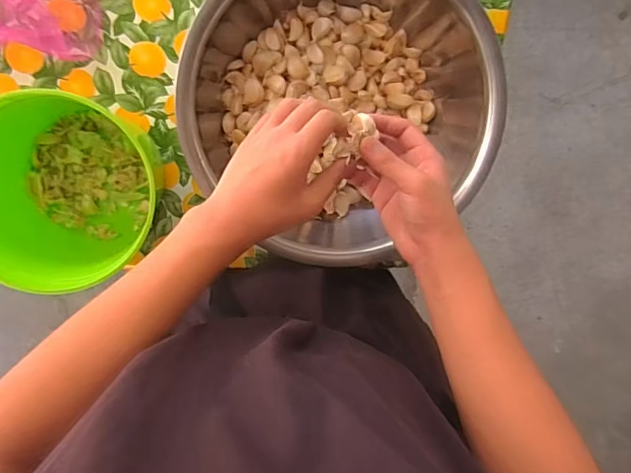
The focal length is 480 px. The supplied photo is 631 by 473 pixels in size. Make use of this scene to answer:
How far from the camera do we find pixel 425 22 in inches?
23.96

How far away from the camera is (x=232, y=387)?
33.2 centimetres

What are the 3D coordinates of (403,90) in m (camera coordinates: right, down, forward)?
(0.114, -0.193, 0.611)

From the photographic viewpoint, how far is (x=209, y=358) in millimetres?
359

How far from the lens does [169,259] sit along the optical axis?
38.2 cm

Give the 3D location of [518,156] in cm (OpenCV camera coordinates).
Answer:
(60.1, -24.5, 141.2)

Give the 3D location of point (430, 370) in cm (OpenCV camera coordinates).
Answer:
(10.6, 12.1, 46.4)

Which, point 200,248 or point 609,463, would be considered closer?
point 200,248

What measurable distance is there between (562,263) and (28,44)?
151.2cm

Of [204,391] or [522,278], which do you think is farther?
[522,278]

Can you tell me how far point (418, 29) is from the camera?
2.012ft

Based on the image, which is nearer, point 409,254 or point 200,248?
point 200,248

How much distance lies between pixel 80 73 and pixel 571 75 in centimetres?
133.8

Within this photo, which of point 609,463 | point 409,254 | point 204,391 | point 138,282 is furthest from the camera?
point 609,463

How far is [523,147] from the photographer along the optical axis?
4.615ft

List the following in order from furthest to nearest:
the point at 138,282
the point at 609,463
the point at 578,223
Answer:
the point at 609,463 > the point at 578,223 > the point at 138,282

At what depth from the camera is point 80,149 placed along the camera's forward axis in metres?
0.61

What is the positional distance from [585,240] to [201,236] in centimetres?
144.2

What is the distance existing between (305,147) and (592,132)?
1339 mm

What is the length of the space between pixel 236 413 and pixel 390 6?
53.0 centimetres

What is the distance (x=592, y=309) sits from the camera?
154.8 cm

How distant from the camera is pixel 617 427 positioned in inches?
64.29

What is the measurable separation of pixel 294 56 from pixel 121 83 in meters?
0.23
